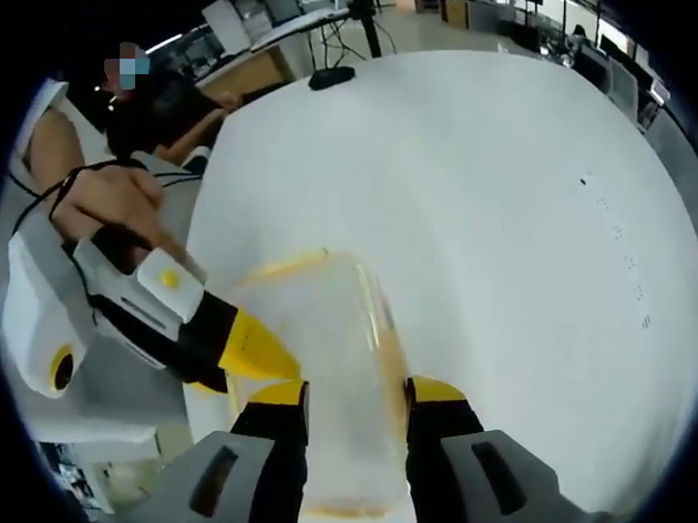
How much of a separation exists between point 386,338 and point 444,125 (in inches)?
11.23

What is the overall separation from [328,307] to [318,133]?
0.265 metres

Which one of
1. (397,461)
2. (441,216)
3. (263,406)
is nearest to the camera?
(263,406)

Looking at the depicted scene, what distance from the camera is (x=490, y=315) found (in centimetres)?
17.2

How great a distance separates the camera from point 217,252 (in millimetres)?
284

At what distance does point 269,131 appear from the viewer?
0.369 m

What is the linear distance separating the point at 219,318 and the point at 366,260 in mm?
152

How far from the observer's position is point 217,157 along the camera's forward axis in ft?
1.286

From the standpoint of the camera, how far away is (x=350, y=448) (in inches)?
6.24

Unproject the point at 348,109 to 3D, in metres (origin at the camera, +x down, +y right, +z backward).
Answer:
(-0.255, -0.002, -0.333)

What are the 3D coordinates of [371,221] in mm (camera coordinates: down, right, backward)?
(-41, 23, -236)

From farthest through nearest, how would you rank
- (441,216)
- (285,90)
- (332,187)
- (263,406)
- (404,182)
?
1. (285,90)
2. (332,187)
3. (404,182)
4. (441,216)
5. (263,406)

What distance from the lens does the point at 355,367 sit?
0.186 meters

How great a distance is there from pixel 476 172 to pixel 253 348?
0.272 metres

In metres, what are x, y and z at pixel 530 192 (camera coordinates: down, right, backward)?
(-0.082, 0.206, -0.201)

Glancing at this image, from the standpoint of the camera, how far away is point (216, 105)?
26.88 inches

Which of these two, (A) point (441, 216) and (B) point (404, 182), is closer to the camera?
(A) point (441, 216)

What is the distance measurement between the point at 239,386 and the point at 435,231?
0.836 feet

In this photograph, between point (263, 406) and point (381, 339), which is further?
point (381, 339)

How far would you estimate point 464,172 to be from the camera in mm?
231

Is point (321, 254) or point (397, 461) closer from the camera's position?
point (397, 461)

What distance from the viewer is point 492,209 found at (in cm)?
20.6

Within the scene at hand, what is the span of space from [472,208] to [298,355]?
224 mm
